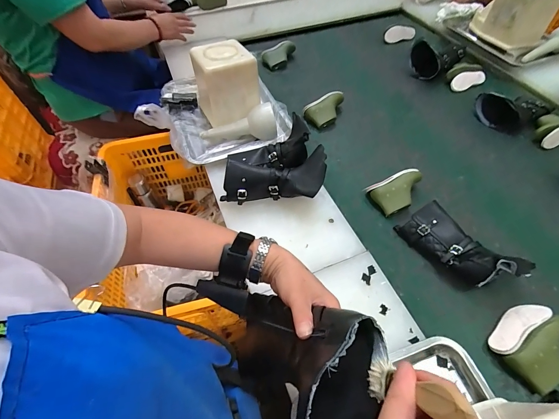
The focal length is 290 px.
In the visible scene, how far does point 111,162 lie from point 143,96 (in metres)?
0.25

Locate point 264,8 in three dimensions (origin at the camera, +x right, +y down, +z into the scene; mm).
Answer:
(-68, -913, 1298)

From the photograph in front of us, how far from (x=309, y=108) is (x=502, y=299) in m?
0.67

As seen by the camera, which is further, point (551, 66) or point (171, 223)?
point (551, 66)

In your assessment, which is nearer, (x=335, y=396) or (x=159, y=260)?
(x=335, y=396)

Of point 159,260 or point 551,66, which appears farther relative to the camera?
point 551,66

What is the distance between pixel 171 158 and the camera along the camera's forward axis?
100.6 centimetres

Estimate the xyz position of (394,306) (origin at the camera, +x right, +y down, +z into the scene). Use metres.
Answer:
(0.207, 0.176, 0.515)

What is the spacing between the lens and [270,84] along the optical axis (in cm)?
103.6

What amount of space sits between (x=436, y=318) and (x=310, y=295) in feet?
1.23

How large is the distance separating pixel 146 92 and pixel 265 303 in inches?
34.62

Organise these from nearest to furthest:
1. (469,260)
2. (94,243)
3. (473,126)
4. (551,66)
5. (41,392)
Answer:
1. (41,392)
2. (94,243)
3. (469,260)
4. (473,126)
5. (551,66)

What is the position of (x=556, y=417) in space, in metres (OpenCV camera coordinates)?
(0.269, 0.202, 0.278)

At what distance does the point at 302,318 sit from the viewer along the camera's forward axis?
0.908 ft

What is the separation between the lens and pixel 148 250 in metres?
0.34

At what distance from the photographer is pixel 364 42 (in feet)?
3.84

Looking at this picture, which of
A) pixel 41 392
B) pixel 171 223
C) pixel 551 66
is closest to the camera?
pixel 41 392

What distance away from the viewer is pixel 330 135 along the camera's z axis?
34.14 inches

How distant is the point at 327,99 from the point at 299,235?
49.0 cm

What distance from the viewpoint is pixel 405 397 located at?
18.5 centimetres

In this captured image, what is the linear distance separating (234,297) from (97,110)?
2.784 ft

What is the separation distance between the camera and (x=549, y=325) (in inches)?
19.36

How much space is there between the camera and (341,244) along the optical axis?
23.24 inches
